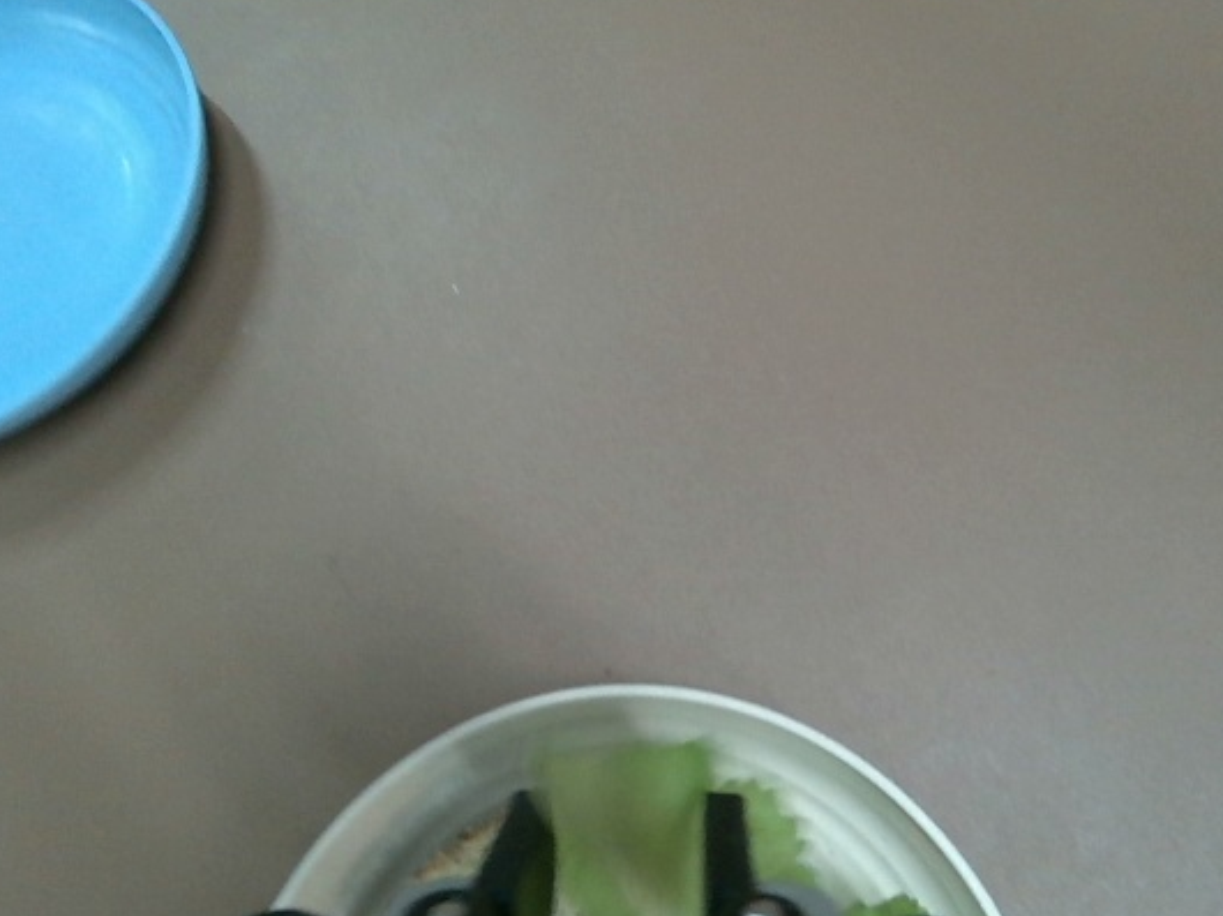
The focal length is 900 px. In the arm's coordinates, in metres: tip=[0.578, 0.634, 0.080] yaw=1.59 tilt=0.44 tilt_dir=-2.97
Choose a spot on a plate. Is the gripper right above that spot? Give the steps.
Plate: at (77, 144)
Going straight down, the gripper lands at: (656, 841)
Gap right in the image ≈ -0.214 m
Gap up in the image ≈ 0.241 m
Image right, in the arm's axes = (cos(yaw), sin(yaw)) = (cos(1.59), sin(1.59)) = (-0.019, 1.000)
Image up, in the arm's axes = (-sin(yaw), cos(yaw)) = (-1.000, -0.019)
Move = gap right * image right + gap up * image up = -0.214 * (-0.019, 1.000) + 0.241 * (-1.000, -0.019) = (-0.237, -0.219) m
Target = tip + move = (0.578, 0.634) + (-0.237, -0.219) = (0.341, 0.415) m
Distance to move = sqrt((-0.237)^2 + (-0.219)^2) = 0.323 m
Lined up (within 0.02 m)? 0.323 >= 0.02, so no
